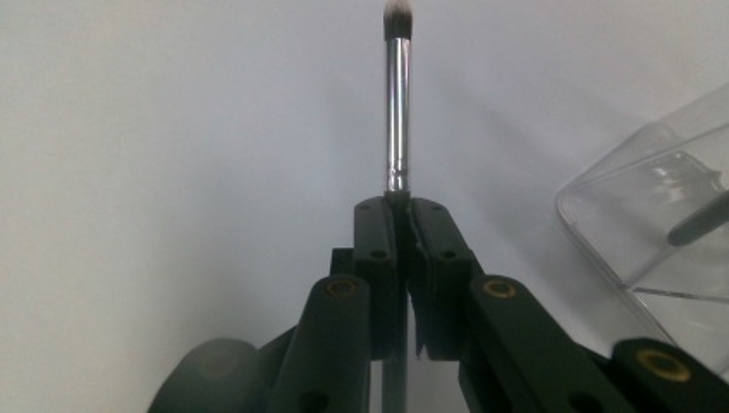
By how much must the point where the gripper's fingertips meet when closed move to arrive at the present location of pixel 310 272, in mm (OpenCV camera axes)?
(-31, 21, 41)

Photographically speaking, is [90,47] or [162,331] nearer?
[162,331]

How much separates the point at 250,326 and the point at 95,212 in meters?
0.086

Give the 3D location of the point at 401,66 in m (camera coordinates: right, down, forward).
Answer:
(0.008, -0.031, 0.084)

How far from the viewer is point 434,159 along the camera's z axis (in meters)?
0.156

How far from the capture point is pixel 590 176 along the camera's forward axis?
0.490 ft

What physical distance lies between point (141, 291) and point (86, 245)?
3.3 cm

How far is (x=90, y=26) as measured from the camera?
17.6 cm

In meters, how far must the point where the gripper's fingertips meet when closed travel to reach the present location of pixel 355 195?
0.047

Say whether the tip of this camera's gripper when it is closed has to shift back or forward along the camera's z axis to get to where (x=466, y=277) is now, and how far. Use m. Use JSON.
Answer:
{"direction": "back", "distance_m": 0.039}

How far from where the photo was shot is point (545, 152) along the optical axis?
0.153 meters

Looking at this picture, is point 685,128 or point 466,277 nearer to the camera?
point 466,277

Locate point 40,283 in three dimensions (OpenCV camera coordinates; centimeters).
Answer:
(-14.0, 3.4, 16.1)

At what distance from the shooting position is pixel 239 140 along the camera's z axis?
0.163 metres

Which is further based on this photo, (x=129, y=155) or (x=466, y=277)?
(x=129, y=155)

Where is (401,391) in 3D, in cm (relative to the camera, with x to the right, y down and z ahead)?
(0.9, 4.7, 9.4)

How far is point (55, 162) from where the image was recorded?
0.168 metres

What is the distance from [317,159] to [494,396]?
11.8cm

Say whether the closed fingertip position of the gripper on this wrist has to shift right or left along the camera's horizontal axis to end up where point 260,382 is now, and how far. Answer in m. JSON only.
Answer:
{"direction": "left", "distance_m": 0.024}

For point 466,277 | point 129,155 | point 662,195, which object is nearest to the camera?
point 466,277

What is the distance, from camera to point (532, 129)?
0.155m

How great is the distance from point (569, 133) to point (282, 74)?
0.410 feet

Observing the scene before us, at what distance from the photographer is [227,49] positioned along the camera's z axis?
0.556 ft

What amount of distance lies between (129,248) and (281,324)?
0.074m

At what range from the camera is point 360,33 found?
0.166 m

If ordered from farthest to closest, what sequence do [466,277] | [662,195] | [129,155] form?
[129,155] > [662,195] > [466,277]
